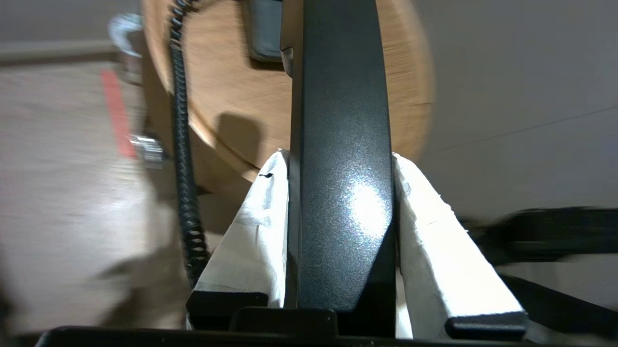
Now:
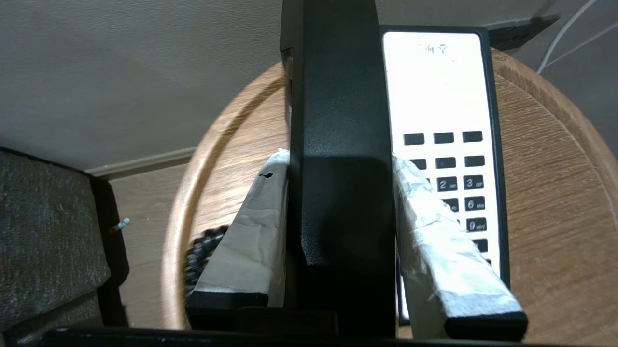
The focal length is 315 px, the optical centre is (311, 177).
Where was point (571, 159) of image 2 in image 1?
[394, 17]
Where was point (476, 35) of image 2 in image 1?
out of view
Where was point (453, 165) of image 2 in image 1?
out of view
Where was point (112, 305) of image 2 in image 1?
out of view
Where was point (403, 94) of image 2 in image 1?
out of view
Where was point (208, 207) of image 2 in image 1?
out of view
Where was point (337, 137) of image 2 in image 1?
moved
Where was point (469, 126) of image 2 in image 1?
out of view
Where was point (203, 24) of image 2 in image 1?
out of view
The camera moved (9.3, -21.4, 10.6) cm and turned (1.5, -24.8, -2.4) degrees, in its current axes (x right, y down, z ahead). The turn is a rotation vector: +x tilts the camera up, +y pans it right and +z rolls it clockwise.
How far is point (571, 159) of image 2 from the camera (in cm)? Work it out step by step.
Match in image 1: (394, 17)
Lens distortion: small
With the camera's turn undone = (394, 17) rotated by (-1.5, 24.8, 2.4) degrees = (577, -4)
Disparity in y = -4 - 159 = -163 px
Pixels from centre = -4 - 177 = -181 px
Depth = (focal length * move down - pixels from centre * move ahead) / disparity = (315 * (-21.4) - (-181) * 10.6) / (-163) = (-6741 - (-1918.6)) / (-163) = -4822.4 / (-163) = 29.6 cm
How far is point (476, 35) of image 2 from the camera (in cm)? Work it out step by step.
Match in image 1: out of view, so can't triangulate
Depth ~ 23.8 cm
